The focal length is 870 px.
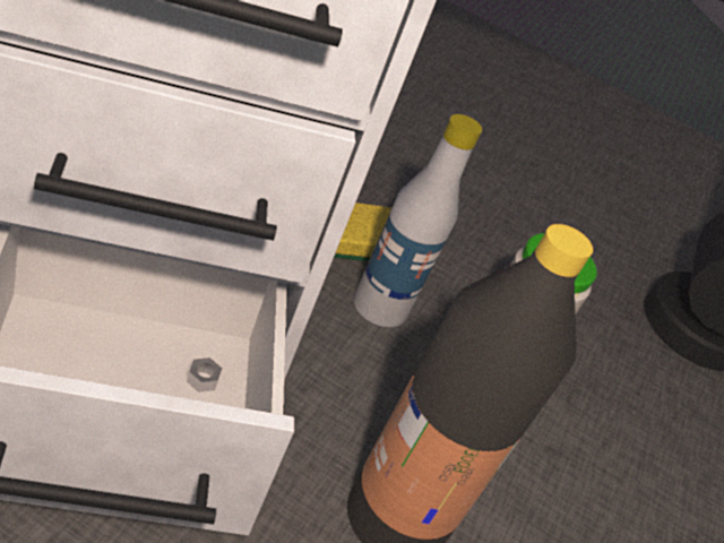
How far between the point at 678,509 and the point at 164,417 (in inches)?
20.71

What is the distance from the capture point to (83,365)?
2.357ft

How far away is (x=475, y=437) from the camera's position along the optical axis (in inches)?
23.23

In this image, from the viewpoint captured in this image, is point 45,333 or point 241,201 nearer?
point 241,201

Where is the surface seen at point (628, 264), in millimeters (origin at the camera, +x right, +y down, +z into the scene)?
(339, -9, 1126)

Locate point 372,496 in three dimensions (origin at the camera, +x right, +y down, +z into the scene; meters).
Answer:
(0.008, 0.173, 0.674)

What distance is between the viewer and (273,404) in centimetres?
61.6

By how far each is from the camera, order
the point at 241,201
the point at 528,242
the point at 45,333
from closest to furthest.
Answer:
the point at 241,201 → the point at 45,333 → the point at 528,242

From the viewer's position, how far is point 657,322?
1.027m

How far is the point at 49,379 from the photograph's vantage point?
540 mm

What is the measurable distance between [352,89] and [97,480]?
0.318m

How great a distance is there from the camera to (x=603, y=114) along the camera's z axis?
4.692 feet

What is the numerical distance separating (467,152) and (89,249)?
33.6 centimetres

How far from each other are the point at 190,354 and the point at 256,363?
72mm

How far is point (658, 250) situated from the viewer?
117.4cm

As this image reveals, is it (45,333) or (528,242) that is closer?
(45,333)

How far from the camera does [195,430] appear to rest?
56.9 cm

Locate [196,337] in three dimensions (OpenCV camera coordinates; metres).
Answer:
(-0.149, 0.059, 0.781)

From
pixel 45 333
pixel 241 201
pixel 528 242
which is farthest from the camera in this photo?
pixel 528 242

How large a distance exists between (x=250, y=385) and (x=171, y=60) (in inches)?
12.04

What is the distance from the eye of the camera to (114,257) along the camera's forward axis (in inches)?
28.64

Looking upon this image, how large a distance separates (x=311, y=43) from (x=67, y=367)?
0.356m
